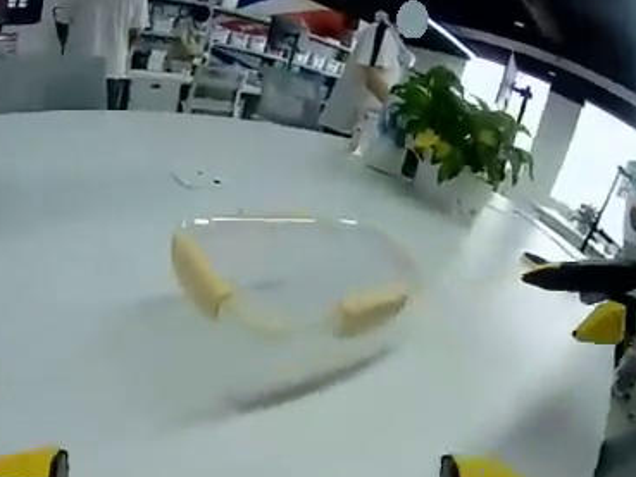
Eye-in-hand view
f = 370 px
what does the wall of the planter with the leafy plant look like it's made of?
maybe white plastic or ceramic, hard to tell
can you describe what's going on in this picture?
a big white table fills most of the view, with a see-through object that has two pale yellow pieces on it sitting in the middle. a leafy green plant stands toward the back right, and behind it there are shelves, chairs and a few people in a bright indoor space. black and yellow gripper parts show at the edges.
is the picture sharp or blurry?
pretty blurry and soft
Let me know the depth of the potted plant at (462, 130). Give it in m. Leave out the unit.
0.779
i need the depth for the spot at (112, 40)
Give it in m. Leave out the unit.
2.065
